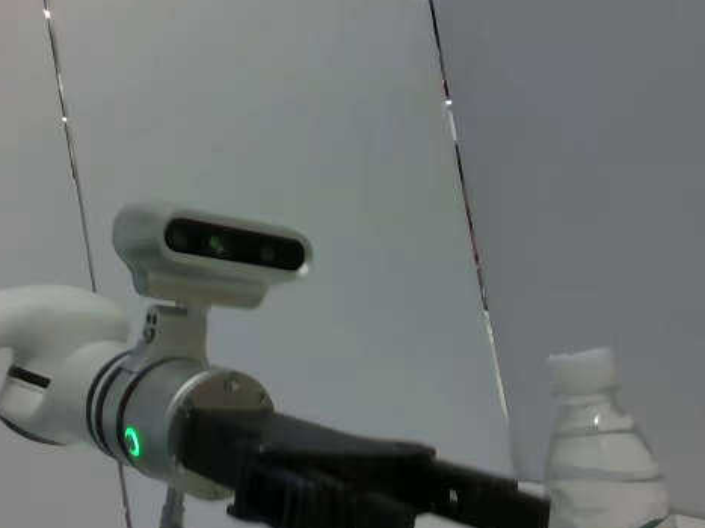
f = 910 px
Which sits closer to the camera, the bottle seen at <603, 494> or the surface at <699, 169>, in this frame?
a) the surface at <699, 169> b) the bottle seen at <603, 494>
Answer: b
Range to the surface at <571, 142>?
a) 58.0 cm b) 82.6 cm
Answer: b
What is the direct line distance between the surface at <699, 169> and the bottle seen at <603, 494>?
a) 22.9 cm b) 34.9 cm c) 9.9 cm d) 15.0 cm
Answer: b
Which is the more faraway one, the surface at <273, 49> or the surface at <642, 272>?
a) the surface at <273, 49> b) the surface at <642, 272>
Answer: a
